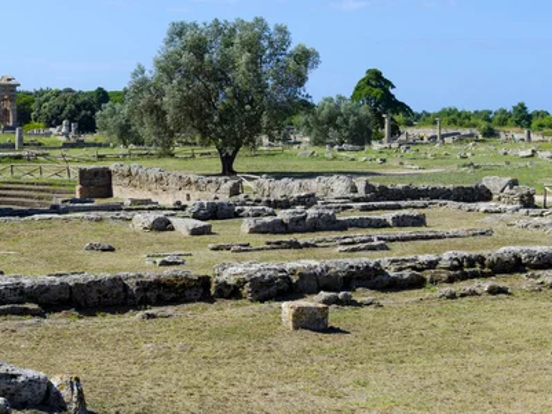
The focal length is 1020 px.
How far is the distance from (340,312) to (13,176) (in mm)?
34276

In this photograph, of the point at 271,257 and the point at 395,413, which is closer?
the point at 395,413

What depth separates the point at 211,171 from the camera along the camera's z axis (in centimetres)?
5292

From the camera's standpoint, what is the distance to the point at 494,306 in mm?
16159

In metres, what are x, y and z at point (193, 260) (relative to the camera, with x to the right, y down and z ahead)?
(-1.62, 1.05, 20.07)

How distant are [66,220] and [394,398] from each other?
17.8 meters

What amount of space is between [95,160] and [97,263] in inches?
1662

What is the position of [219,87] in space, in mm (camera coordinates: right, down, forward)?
(-2726, -5795, 49445)

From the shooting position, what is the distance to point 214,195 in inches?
1460

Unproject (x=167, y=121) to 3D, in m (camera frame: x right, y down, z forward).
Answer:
(-5.24, -4.12, 49.48)

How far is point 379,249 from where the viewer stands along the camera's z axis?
21839 millimetres

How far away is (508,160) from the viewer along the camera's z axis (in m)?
61.8

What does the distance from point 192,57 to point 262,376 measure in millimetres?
37694

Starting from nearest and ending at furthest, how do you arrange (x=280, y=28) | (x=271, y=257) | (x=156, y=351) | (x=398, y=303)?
(x=156, y=351)
(x=398, y=303)
(x=271, y=257)
(x=280, y=28)

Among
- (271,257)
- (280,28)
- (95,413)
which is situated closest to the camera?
(95,413)

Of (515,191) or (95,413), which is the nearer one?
(95,413)

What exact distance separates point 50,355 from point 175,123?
36851 mm

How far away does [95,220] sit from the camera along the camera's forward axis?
27648 millimetres

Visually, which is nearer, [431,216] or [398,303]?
[398,303]

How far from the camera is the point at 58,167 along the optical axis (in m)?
53.4

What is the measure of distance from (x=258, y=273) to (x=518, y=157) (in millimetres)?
51068

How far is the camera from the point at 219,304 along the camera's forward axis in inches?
621

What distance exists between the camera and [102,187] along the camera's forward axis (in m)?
42.9
